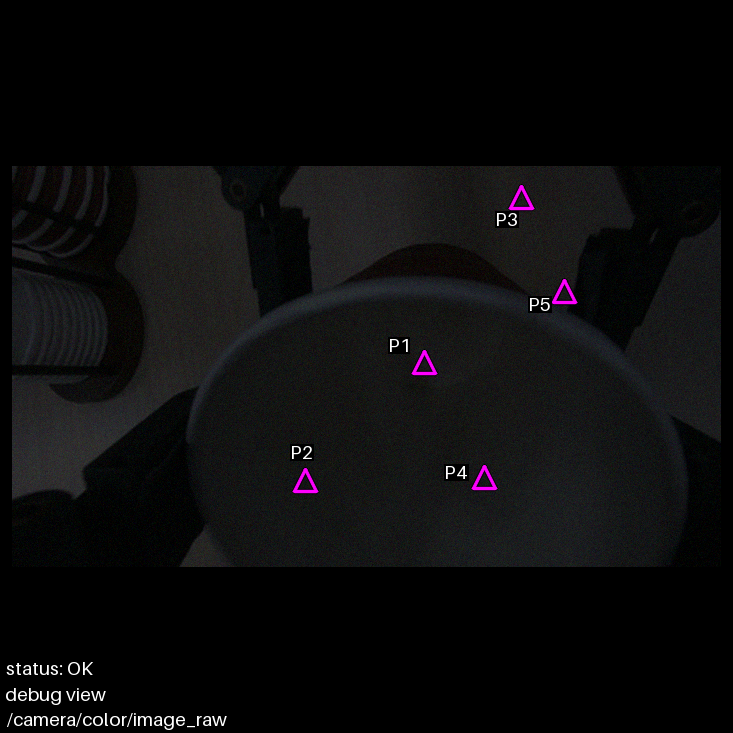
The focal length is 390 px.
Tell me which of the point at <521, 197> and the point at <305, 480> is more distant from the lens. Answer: point at <521, 197>
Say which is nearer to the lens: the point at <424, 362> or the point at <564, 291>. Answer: point at <424, 362>
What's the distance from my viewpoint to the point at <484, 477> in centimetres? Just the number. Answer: 10.1
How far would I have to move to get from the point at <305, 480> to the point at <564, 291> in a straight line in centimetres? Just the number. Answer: 16.2
